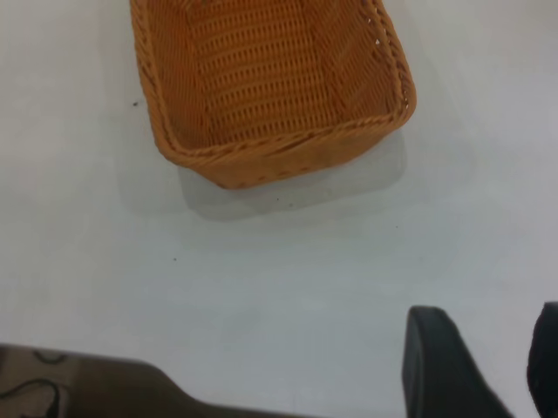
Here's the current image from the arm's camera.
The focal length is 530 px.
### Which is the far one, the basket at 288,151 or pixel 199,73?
Pixel 199,73

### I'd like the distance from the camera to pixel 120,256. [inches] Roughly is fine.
Around 18 inches

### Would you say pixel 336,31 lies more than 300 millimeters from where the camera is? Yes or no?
Yes

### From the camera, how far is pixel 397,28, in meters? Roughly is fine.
Around 0.55 meters

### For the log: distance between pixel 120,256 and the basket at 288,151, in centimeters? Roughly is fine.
Around 18 centimeters

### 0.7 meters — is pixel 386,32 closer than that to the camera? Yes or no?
Yes

